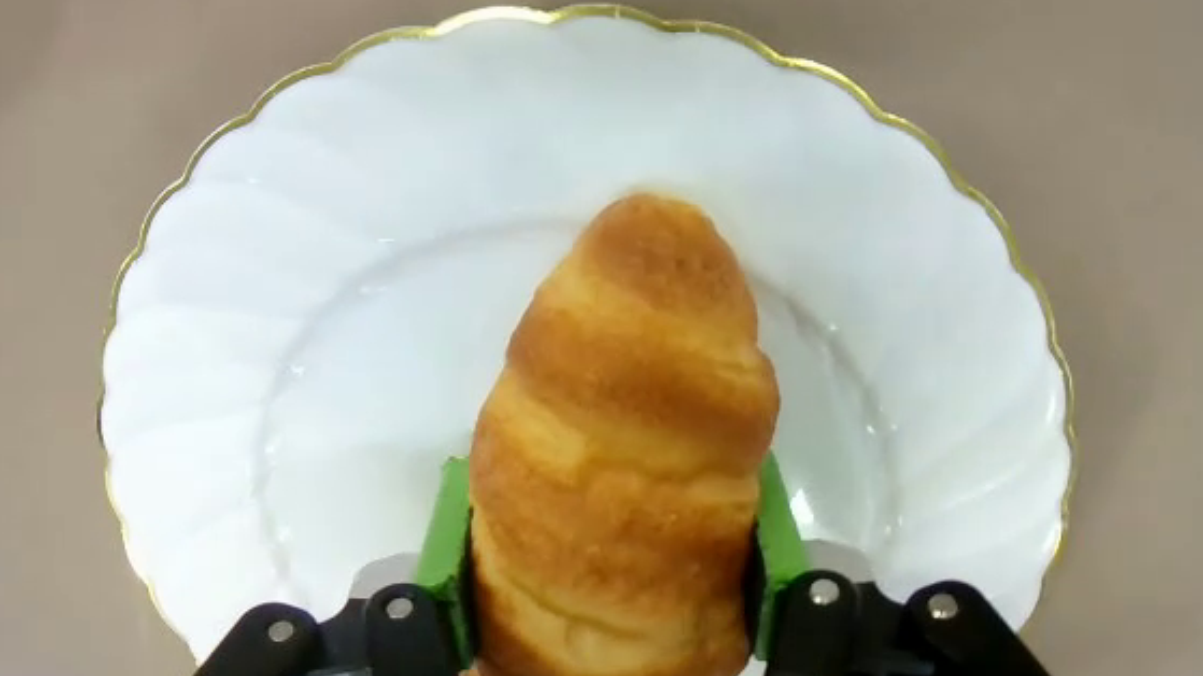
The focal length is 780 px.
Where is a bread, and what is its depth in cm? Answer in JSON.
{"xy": [627, 418], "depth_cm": 12.0}
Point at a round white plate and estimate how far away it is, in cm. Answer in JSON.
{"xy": [326, 285], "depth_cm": 14.8}
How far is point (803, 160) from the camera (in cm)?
12.7
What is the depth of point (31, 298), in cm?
17.0
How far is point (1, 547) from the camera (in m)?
0.203
